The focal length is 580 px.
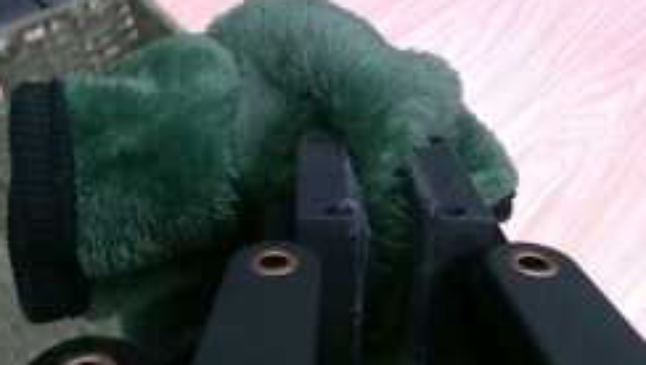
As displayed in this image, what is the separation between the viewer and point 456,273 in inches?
3.20

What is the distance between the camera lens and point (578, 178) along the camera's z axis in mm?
426

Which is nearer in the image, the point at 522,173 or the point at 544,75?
the point at 522,173

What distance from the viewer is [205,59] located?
0.12m

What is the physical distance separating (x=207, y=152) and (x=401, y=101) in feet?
0.12

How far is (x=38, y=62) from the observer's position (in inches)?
12.66

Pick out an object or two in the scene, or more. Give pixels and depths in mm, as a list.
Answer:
- black cuff (38,202): 99 mm
- green fleece garment (287,107): 115 mm

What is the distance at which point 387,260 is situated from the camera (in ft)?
0.31

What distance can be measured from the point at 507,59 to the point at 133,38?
309 mm

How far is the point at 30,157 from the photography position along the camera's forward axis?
10.1 centimetres

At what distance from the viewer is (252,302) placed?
0.07 meters

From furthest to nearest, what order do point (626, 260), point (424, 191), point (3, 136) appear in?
point (626, 260)
point (3, 136)
point (424, 191)

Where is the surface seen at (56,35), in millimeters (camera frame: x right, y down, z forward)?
(-151, -83, 318)

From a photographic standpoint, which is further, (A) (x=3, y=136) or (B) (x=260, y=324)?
(A) (x=3, y=136)

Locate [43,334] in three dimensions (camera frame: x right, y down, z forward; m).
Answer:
(-0.156, 0.085, 0.326)

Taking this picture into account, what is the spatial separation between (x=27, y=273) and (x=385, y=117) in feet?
0.23

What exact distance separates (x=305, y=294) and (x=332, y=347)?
1.9 centimetres

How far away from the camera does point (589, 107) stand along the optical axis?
0.47m
